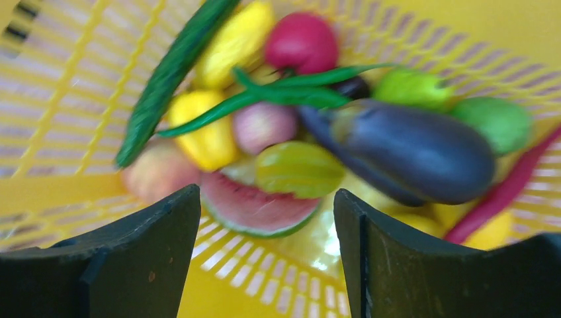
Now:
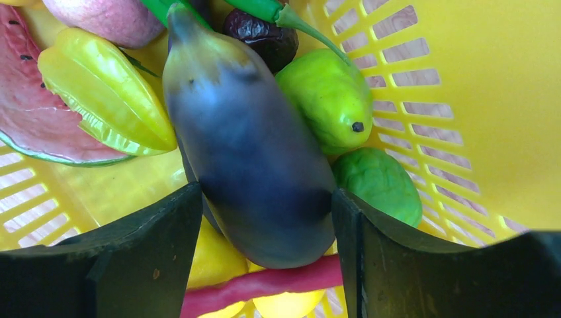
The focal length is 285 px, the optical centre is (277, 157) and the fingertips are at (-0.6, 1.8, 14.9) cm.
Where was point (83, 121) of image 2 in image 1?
[299, 193]
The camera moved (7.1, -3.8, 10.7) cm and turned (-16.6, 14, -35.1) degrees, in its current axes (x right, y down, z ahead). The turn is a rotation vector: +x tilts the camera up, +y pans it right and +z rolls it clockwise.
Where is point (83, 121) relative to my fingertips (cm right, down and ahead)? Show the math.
In image 1: (299, 193)
Lens distortion: small
Without the rotation = (299, 193) rotated by (16.6, -14, 35.1) degrees = (233, 99)
Disparity in x = 233 - 83 = 150 px
Pixels from centre = 233 - 277 = -44 px
Depth = (focal length × move right - pixels from centre × move ahead) / disparity = (285 × 7.1 - (-44) × 10.7) / 150 = (2023.5 - (-470.8)) / 150 = 2494.3 / 150 = 16.6 cm
Right of the camera ≈ -11.5 cm
Down from the camera ≈ -2.1 cm
From the fingertips = (right, down, depth) - fingertips = (-11.5, -2.1, 16.6) - (-0.6, 1.8, 14.9) = (-10.9, -3.9, 1.7) cm
If I closed now, would that point be between the fingertips? no
